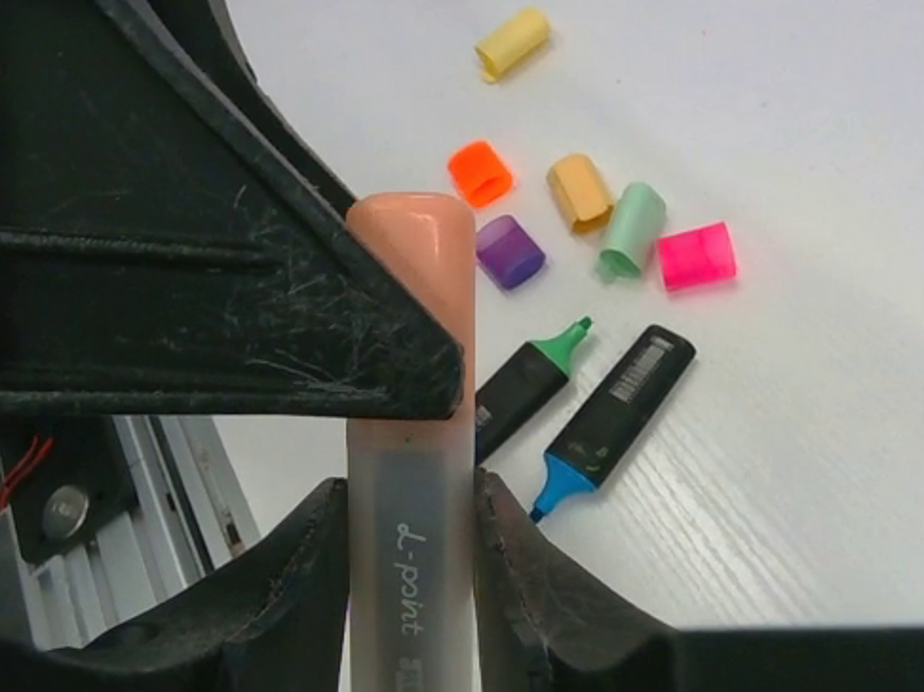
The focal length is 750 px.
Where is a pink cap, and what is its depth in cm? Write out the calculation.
Location: (694, 257)
Endpoints: (660, 265), (731, 250)
Span in the image = sqrt((731 - 660)^2 + (265 - 250)^2) = 73 px
Real span: about 3.0 cm
Depth = focal length * real span / span in the image = 750 * 3.0 / 73 = 30.8 cm
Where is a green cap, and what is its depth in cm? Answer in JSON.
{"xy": [559, 346], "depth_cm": 33.2}
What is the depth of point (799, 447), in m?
0.288
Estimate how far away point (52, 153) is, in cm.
10.8
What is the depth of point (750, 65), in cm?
37.3
